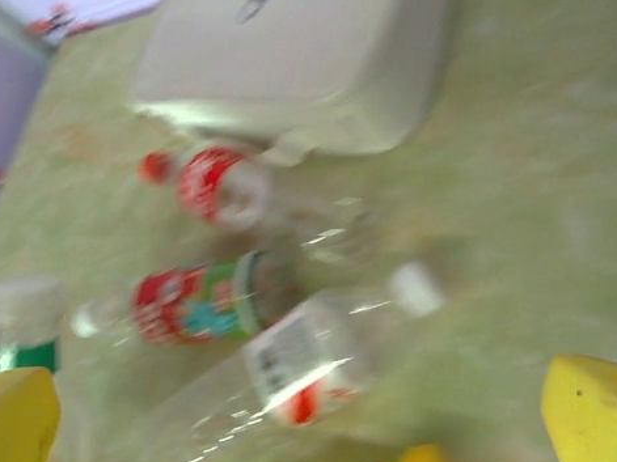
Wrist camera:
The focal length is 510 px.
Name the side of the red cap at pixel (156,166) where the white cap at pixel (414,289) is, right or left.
right
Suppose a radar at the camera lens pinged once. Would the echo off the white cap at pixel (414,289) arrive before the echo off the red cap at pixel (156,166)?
yes
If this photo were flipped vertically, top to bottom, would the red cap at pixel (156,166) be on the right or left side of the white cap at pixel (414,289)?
left
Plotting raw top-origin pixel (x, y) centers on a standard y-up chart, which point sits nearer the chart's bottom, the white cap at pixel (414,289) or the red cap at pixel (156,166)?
the red cap
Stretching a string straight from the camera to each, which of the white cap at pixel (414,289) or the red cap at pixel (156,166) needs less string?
the white cap
